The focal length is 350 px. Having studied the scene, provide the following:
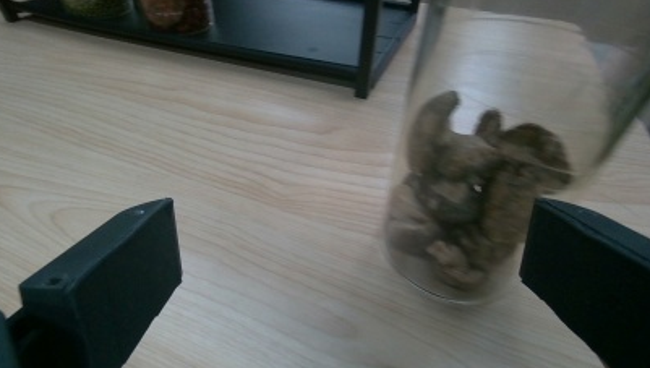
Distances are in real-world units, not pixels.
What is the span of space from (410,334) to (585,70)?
0.101 meters

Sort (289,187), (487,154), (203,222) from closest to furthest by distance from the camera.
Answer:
1. (487,154)
2. (203,222)
3. (289,187)

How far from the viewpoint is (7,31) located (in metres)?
0.343

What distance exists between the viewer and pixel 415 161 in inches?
4.83

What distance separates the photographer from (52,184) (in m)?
0.186

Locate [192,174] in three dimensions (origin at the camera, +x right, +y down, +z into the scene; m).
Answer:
(-0.074, -0.005, 0.195)

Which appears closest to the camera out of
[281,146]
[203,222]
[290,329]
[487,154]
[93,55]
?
[487,154]

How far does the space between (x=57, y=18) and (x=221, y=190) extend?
12.45 inches

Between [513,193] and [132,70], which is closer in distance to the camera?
[513,193]

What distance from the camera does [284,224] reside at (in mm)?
171

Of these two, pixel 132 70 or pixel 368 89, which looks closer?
pixel 368 89

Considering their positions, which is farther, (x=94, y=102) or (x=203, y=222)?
(x=94, y=102)

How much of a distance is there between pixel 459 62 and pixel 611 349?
7.6cm

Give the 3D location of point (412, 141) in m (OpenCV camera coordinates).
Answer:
(0.030, -0.015, 0.123)

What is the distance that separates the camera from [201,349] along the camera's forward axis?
4.92 inches

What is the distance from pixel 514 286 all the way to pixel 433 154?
7.8cm

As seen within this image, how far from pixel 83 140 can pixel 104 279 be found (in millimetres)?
196

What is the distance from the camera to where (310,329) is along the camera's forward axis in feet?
0.433

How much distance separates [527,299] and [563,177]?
62 millimetres

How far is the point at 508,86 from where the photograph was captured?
0.095 metres

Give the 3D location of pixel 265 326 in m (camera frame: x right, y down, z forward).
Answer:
(-0.023, 0.054, 0.132)

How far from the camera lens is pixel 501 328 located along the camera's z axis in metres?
0.136

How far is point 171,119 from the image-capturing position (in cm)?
23.7
